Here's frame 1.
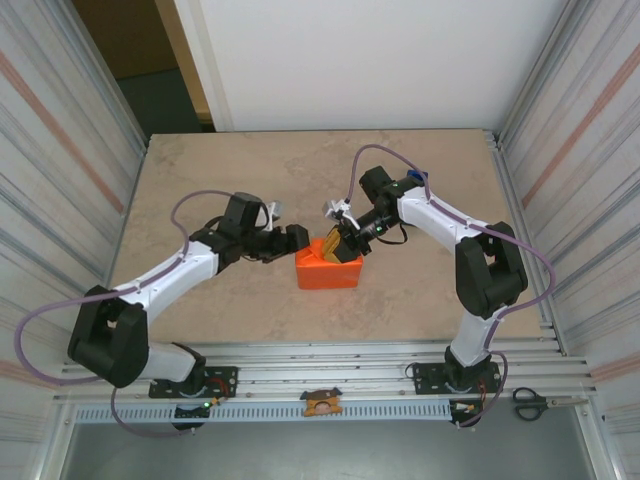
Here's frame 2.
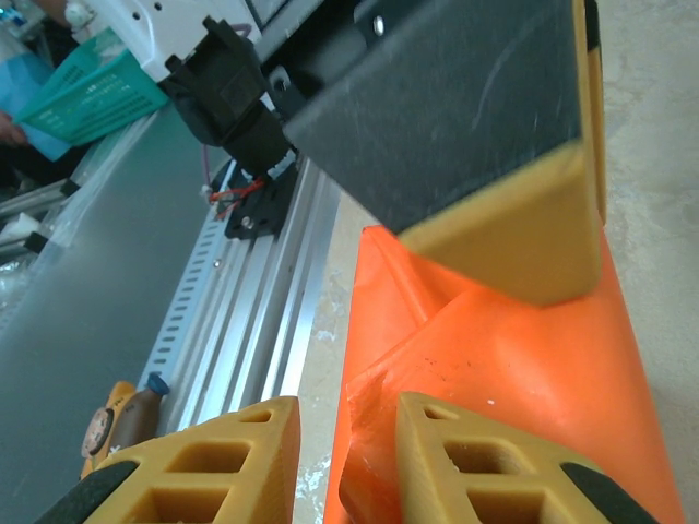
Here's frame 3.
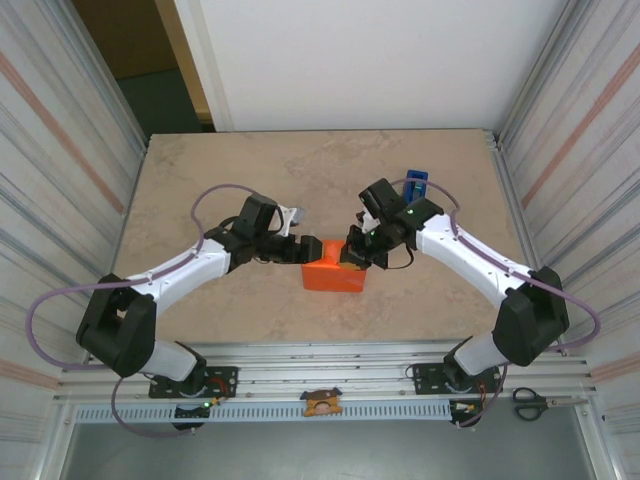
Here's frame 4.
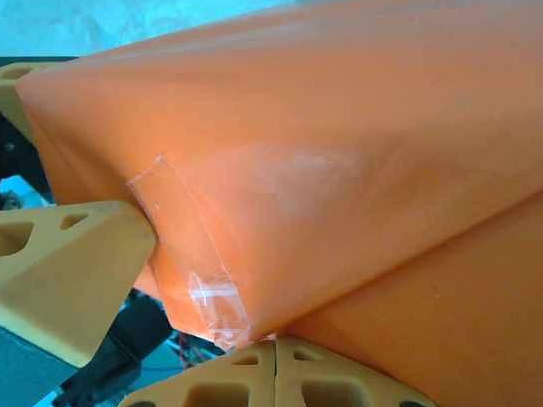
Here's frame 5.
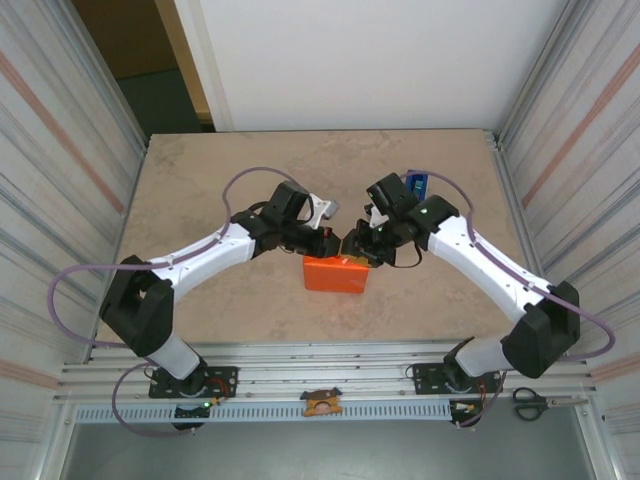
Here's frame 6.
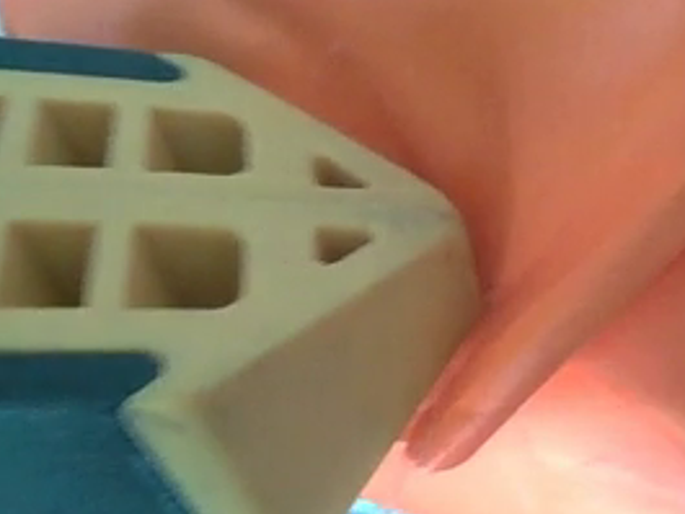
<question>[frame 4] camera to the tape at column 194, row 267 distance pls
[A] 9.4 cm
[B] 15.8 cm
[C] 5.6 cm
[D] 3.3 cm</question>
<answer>A</answer>
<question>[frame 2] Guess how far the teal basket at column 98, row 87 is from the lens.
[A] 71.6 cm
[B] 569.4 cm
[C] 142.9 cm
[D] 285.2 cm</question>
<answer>A</answer>
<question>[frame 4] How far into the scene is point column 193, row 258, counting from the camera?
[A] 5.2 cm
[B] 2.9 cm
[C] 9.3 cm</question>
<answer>C</answer>
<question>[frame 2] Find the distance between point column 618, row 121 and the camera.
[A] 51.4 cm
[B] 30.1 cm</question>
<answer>B</answer>
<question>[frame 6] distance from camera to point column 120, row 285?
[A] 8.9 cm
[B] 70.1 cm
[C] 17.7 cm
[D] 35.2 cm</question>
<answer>A</answer>
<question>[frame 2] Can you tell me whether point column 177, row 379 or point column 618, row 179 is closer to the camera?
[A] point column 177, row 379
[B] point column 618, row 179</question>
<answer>B</answer>
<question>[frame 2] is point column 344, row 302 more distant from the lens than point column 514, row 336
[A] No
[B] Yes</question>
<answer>B</answer>
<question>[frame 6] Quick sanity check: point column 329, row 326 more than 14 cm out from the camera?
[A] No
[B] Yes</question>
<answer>A</answer>
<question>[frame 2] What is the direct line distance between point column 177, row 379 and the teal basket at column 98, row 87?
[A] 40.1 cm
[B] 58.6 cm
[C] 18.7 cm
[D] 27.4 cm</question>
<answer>B</answer>
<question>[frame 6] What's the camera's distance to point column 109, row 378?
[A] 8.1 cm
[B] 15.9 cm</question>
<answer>A</answer>
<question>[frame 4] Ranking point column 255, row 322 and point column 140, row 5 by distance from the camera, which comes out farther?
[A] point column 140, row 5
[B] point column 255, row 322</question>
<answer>A</answer>
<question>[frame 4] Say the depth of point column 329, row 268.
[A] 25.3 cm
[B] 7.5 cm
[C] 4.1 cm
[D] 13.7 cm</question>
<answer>B</answer>
